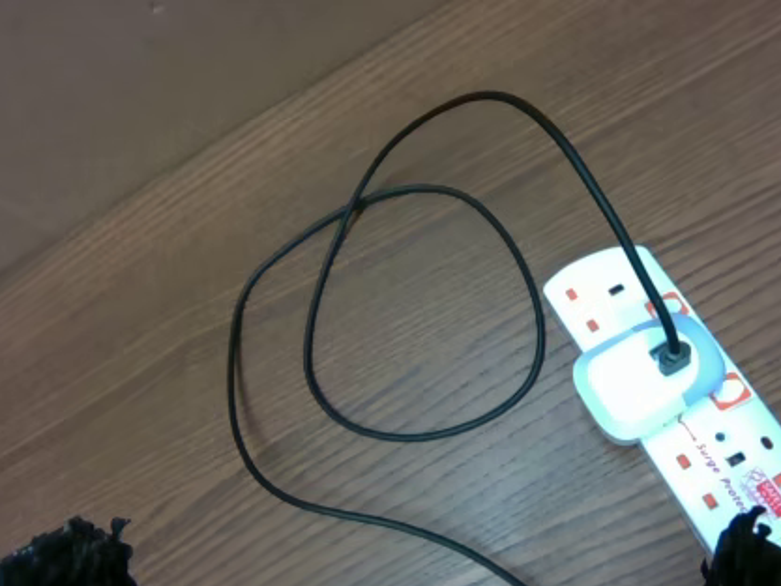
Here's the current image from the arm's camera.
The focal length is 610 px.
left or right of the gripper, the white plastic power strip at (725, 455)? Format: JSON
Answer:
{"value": "right"}
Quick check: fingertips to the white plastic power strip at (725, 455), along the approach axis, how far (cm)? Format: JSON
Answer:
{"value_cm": 18.2}
